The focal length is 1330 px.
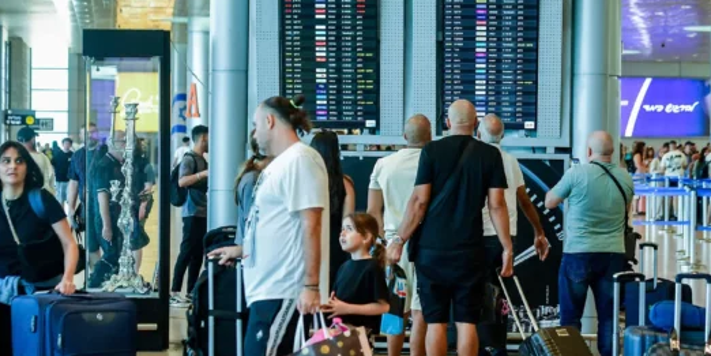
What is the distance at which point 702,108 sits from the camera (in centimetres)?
4638

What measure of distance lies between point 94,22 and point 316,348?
32.6 metres

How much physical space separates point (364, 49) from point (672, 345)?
479 cm

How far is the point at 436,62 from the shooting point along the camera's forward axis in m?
9.35

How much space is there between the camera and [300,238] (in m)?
4.93

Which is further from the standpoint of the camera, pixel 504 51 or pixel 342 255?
pixel 504 51

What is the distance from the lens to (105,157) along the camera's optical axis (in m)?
9.55

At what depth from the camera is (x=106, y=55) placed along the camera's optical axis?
8.99 meters

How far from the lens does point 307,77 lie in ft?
30.7

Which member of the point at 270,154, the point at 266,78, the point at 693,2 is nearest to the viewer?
the point at 270,154

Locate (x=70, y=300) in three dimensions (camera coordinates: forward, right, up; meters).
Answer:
(5.36, -1.14, -0.49)

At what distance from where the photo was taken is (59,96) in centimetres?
5433

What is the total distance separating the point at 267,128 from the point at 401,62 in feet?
14.3

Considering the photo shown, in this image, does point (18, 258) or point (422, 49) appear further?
point (422, 49)

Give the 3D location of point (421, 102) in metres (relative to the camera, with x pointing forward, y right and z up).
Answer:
(9.32, 0.46, 0.53)

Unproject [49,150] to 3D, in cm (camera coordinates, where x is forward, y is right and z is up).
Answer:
(3682, -840, 75)

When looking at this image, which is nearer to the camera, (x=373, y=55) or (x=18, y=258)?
(x=18, y=258)

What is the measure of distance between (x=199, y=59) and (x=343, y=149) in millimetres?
27047

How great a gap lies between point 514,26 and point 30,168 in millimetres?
4485

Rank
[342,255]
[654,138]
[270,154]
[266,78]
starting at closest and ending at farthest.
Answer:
[270,154] < [342,255] < [266,78] < [654,138]

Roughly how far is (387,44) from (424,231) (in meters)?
2.72

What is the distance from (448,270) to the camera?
269 inches

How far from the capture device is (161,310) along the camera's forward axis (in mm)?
9407
